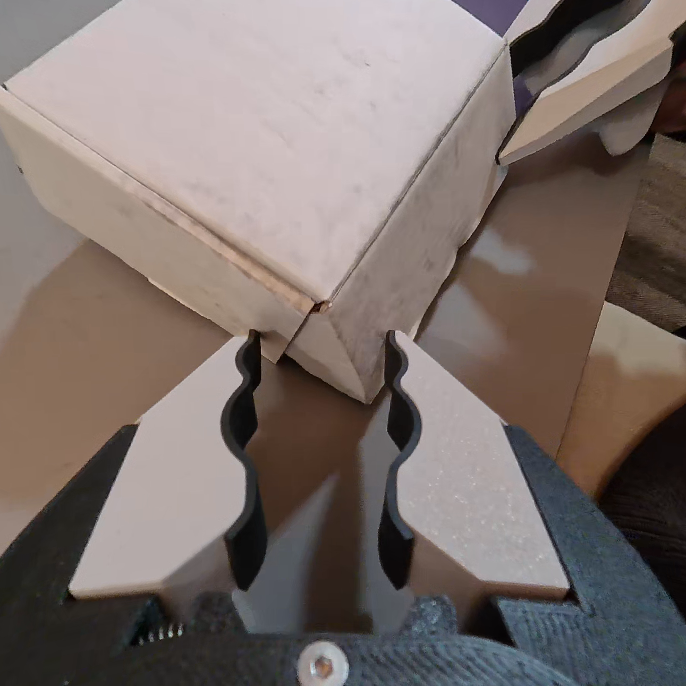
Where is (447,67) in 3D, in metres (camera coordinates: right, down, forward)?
(0.038, -0.099, 0.167)

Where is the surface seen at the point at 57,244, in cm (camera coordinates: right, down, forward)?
(-11.8, -4.0, 17.7)

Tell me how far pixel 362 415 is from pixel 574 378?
0.322ft

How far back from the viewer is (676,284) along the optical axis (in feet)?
4.08

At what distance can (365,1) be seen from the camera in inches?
6.60

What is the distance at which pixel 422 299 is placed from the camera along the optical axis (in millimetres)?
176

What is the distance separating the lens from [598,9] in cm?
21.1

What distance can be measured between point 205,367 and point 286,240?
1.68 inches

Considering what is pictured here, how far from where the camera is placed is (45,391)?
0.15 m

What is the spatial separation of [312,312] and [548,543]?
0.08m

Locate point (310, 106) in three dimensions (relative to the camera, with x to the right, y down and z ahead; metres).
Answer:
(-0.011, -0.075, 0.144)

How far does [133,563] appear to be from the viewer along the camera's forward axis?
2.44 inches

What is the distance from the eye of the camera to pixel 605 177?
0.823ft

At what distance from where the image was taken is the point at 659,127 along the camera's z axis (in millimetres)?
253

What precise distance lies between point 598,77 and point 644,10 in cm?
2.8

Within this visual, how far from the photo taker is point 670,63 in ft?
0.58
